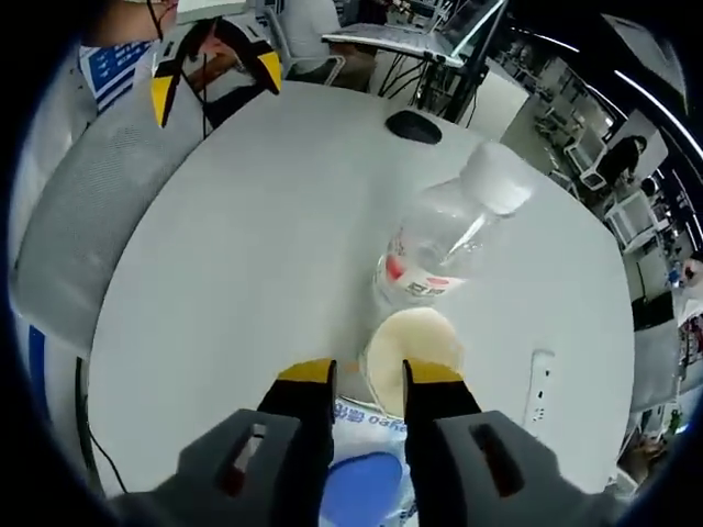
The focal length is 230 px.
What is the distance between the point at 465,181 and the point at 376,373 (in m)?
0.116

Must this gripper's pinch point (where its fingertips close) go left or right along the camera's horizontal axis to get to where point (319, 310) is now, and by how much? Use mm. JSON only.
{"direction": "left", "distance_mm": 55}

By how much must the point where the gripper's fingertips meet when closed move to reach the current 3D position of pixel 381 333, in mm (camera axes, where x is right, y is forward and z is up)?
(-1, 9, 8)

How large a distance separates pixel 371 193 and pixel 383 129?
16.4 centimetres

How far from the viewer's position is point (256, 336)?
19.2 cm

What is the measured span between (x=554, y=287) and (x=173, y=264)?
0.543m

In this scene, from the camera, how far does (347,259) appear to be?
244mm

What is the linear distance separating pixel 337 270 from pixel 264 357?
115mm

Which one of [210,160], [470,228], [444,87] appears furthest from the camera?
[444,87]

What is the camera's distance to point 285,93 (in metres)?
0.385

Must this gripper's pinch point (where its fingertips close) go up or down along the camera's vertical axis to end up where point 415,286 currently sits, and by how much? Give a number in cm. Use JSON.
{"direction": "up", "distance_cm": 3.5}

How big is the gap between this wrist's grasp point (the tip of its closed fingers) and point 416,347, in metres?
0.024

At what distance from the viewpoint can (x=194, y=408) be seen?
14.2 centimetres

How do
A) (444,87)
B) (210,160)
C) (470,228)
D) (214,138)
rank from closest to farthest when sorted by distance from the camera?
(470,228) < (210,160) < (214,138) < (444,87)

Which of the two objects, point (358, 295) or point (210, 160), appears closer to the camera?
point (358, 295)

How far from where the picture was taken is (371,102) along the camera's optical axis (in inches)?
16.09

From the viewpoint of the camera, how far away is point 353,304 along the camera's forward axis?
8.81 inches

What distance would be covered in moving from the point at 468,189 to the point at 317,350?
0.591 feet

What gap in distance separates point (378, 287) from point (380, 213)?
109 mm

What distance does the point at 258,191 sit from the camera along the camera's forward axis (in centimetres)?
26.3

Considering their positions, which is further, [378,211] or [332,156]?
[332,156]

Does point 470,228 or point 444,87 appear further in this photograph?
point 444,87

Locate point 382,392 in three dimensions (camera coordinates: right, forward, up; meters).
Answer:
(0.011, 0.121, -0.082)

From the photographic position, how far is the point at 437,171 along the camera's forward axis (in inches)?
13.27

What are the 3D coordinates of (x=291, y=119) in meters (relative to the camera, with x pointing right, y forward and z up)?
(-0.128, 0.342, 0.239)

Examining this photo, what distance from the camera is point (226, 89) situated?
0.611 m

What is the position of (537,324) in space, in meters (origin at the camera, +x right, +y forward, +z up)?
(0.244, 0.249, -0.098)
